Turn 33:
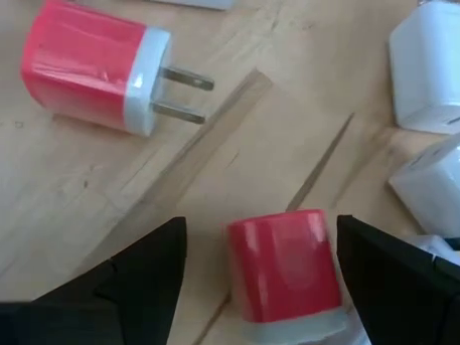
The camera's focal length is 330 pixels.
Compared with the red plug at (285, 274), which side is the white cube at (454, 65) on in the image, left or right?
right
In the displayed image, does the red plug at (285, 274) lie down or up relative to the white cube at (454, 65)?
down
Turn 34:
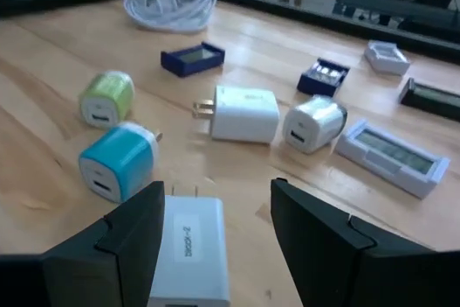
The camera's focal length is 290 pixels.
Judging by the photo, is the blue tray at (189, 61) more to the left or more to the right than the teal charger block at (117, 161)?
right
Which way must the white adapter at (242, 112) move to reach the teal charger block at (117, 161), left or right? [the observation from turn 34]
left
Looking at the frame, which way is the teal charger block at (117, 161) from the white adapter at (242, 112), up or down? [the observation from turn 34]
down
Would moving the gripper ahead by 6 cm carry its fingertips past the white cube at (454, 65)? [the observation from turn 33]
Yes.
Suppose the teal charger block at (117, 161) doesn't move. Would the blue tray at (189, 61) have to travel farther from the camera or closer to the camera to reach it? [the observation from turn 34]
closer
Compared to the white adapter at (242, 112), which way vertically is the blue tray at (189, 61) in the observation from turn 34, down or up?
up
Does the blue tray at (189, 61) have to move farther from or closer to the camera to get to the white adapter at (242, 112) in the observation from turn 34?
closer
